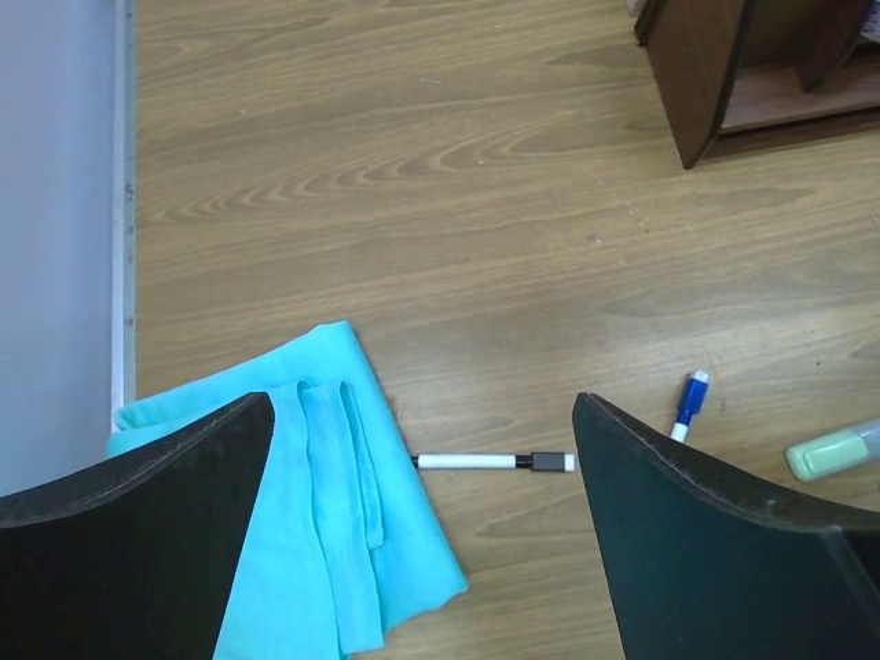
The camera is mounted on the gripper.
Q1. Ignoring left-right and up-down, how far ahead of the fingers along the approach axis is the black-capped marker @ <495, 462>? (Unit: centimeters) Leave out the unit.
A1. 8.9

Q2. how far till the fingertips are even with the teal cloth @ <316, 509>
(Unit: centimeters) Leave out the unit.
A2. 5.7

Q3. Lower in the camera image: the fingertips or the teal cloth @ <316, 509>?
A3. the teal cloth @ <316, 509>

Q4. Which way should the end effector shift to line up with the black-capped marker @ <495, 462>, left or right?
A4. right

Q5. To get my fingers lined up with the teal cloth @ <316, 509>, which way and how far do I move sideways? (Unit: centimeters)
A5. 7.6 to the left

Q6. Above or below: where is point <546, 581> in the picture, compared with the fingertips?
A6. below

